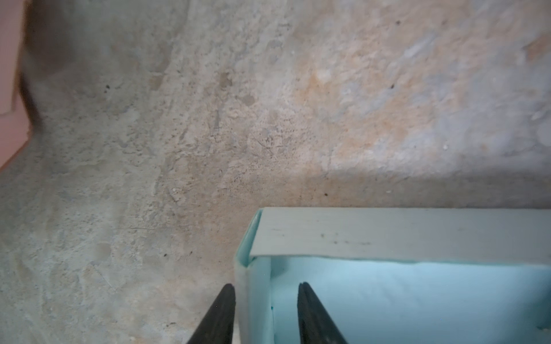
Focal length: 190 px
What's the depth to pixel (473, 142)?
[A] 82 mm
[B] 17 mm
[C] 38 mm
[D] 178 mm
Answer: A
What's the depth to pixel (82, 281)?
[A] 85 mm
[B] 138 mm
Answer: B
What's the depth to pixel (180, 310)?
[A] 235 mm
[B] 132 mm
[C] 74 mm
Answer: B
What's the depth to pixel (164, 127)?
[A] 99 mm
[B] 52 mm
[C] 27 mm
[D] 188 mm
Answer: A
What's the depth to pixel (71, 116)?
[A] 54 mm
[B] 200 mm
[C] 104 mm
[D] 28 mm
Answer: C
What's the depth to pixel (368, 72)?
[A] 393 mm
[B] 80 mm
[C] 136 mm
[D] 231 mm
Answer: B
